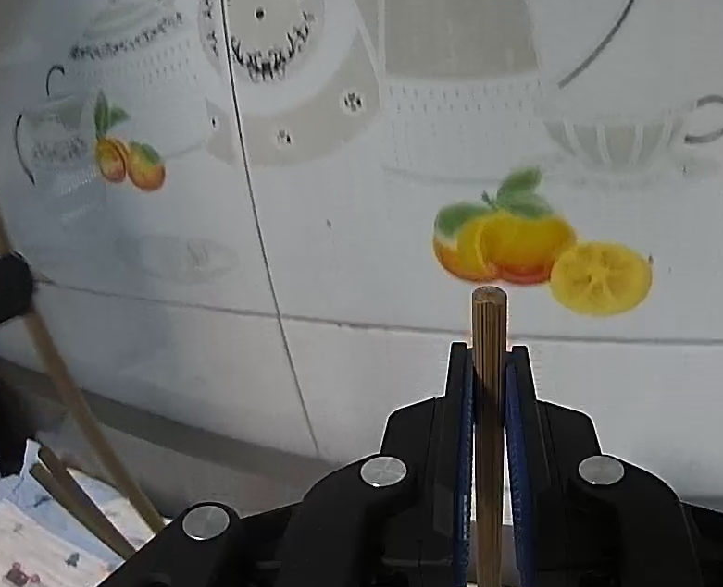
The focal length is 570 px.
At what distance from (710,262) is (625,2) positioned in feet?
0.384

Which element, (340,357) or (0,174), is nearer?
(340,357)

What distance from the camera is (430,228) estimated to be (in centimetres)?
26.1

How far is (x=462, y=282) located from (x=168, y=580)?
0.221 meters

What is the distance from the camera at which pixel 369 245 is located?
279 millimetres

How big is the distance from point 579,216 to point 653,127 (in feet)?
0.165

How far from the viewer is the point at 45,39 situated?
1.038 feet

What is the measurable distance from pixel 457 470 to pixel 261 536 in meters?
0.032

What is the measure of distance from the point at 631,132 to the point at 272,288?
20.7 centimetres

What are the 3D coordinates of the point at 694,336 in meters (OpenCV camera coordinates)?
(0.151, 0.024, 0.230)

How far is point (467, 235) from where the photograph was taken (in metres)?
0.254

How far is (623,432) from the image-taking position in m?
0.272

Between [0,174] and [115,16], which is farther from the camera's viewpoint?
[0,174]

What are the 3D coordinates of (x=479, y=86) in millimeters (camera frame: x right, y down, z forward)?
(47, -85, 220)

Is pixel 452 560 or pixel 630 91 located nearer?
pixel 452 560

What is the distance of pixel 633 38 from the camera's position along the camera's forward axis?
18.4cm

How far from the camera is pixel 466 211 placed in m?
0.249

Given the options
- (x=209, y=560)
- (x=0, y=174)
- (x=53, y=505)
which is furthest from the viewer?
(x=53, y=505)

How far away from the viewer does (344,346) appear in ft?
1.045

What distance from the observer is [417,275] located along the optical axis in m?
0.276

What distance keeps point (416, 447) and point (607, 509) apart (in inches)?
1.29

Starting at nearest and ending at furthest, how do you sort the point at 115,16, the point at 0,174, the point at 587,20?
the point at 587,20 < the point at 115,16 < the point at 0,174

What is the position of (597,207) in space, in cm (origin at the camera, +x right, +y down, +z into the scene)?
(9.9, -3.5, 22.3)
